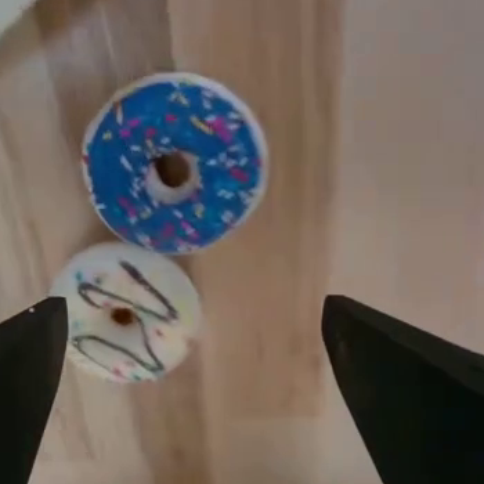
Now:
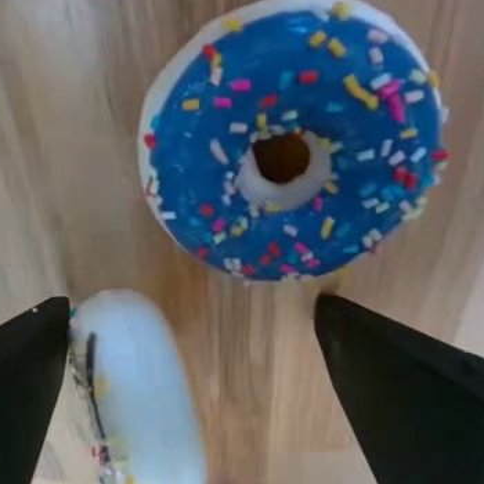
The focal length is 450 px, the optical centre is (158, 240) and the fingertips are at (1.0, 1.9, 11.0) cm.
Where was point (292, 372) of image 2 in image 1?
[214, 332]
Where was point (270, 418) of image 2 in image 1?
[203, 384]
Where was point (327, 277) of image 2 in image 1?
[212, 248]
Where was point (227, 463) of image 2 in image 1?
[175, 434]
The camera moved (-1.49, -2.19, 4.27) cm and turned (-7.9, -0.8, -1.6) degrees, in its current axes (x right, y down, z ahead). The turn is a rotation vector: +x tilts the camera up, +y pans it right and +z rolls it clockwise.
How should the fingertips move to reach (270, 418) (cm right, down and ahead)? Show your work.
Same point in image 1: (203, 384)
Lens distortion: small
Corrected for the turn = (203, 384) rotated by (7.9, 0.8, 1.6) degrees = (205, 319)
Parallax in y = 319 - 418 = -99 px
Pixels from centre = 319 - 240 = 79 px
Depth = (focal length * move down - pixels from centre * move ahead) / parallax = (450 * (-2.19) - 79 * 4.27) / (-99) = (-985.5 - 337.33) / (-99) = -1322.83 / (-99) = 13.4 cm
Right of the camera = (x - centre x) * depth / focal length = (270 - 158) * 13.4 / 450 = 3.3 cm
Down from the camera = (y - centre y) * depth / focal length = (418 - 240) * 13.4 / 450 = 5.3 cm
Offset = (right, down, depth) - fingertips = (3.3, 5.3, 13.4) - (1.0, 1.9, 11.0) = (2.3, 3.4, 2.4) cm
Between the fingers? no
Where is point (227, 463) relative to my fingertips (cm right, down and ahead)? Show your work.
Same point in image 1: (175, 434)
Lens distortion: small
Corrected for the turn = (175, 434) rotated by (7.9, 0.8, 1.6) degrees = (176, 365)
Parallax in y = 365 - 463 = -98 px
Pixels from centre = 365 - 240 = 125 px
Depth = (focal length * move down - pixels from centre * move ahead) / parallax = (450 * (-2.19) - 125 * 4.27) / (-98) = (-985.5 - 533.75) / (-98) = -1519.25 / (-98) = 15.5 cm
Right of the camera = (x - centre x) * depth / focal length = (227 - 158) * 15.5 / 450 = 2.4 cm
Down from the camera = (y - centre y) * depth / focal length = (463 - 240) * 15.5 / 450 = 7.7 cm
Offset = (right, down, depth) - fingertips = (2.4, 7.7, 15.5) - (1.0, 1.9, 11.0) = (1.4, 5.8, 4.5) cm
Between the fingers? no
